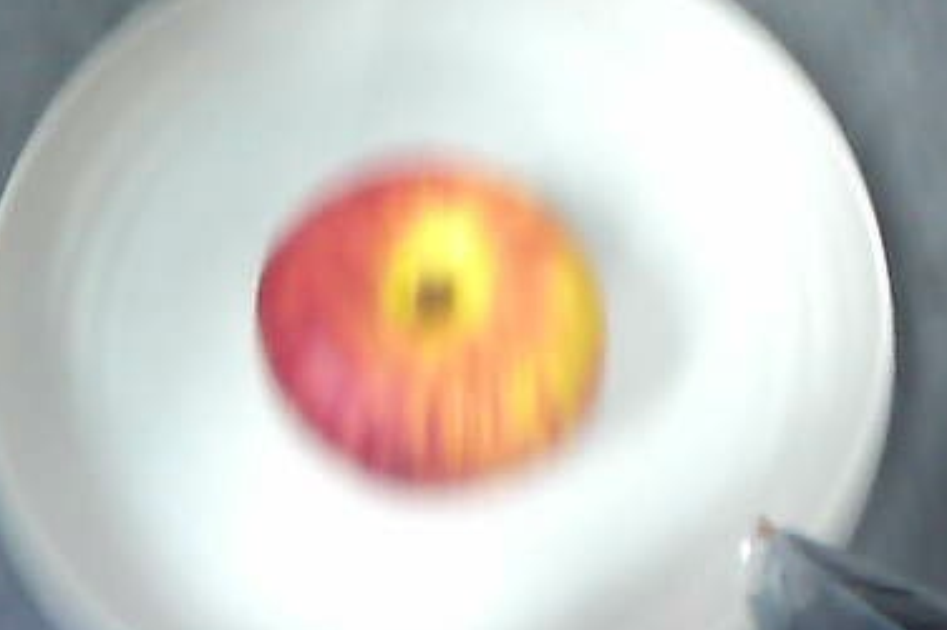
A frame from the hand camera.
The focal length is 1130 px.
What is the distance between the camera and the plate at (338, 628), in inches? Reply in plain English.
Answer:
The plate at (338, 628) sits 10.1 inches from the camera.
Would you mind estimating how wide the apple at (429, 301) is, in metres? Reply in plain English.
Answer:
The true width of the apple at (429, 301) is 0.061 metres.
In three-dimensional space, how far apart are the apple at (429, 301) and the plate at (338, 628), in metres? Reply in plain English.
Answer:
The vector from the apple at (429, 301) to the plate at (338, 628) has a length of 0.091 metres.
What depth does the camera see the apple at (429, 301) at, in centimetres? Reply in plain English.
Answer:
The estimated depth of the apple at (429, 301) from the camera is 20.3 centimetres.
